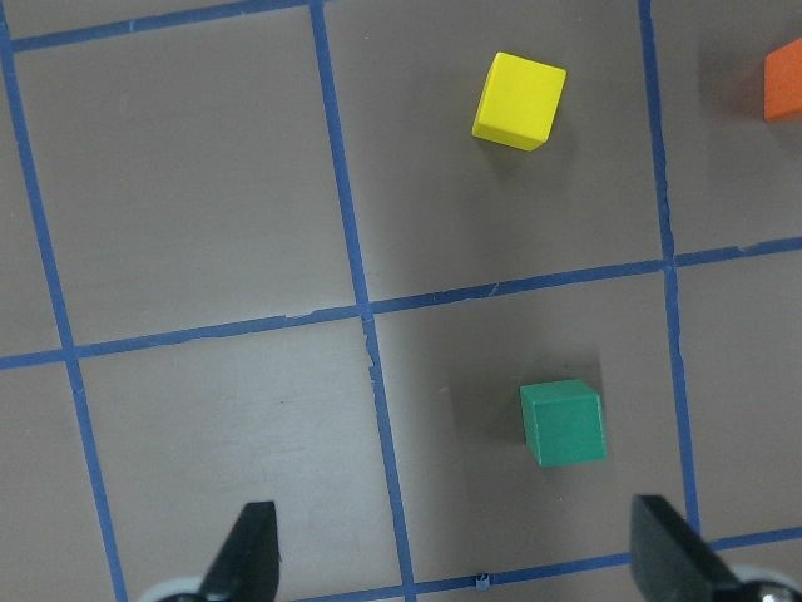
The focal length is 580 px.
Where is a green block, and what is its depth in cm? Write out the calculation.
Location: (564, 425)
Edges: (558, 381), (568, 463)
Apparent size = √((568 − 558)² + (463 − 381)²) = 83 px
Physical size ≈ 6.2 cm
Depth = focal length × physical size / apparent size = 580 × 6.2 / 83 = 43.3 cm
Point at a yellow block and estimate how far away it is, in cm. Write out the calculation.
Location: (521, 90)
Edges: (507, 144), (530, 61)
Apparent size = √((530 − 507)² + (144 − 61)²) = 86 px
Physical size ≈ 5.7 cm
Depth = focal length × physical size / apparent size = 580 × 5.7 / 86 = 38.4 cm
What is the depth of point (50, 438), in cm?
46.7
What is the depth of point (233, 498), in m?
0.472
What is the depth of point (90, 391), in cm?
46.3
